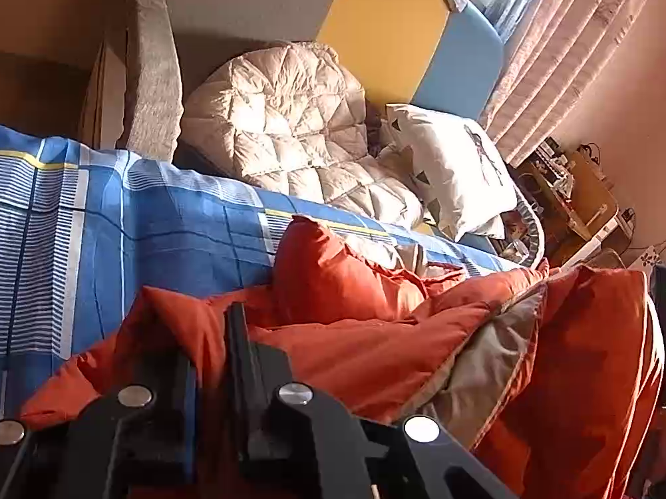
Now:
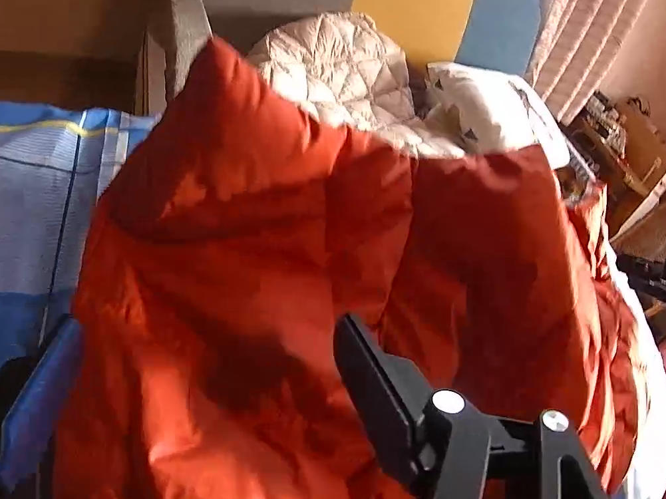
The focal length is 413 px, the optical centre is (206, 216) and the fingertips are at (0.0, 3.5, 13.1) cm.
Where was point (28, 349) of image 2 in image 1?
out of view
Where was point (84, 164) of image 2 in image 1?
[40, 203]
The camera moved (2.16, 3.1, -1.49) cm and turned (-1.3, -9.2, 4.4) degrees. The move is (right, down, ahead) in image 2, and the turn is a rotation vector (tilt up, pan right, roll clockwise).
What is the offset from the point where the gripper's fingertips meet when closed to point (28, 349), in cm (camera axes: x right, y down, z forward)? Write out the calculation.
Same point in image 1: out of view, so can't triangulate
Estimated depth ≈ 20.0 cm
Right of the camera ≈ -9.6 cm
Down from the camera ≈ 7.2 cm
Offset = (right, down, depth) − fingertips = (-9.6, 7.2, 20.0) − (0.0, 3.5, 13.1) = (-9.6, 3.7, 6.9) cm
Between the fingers? no
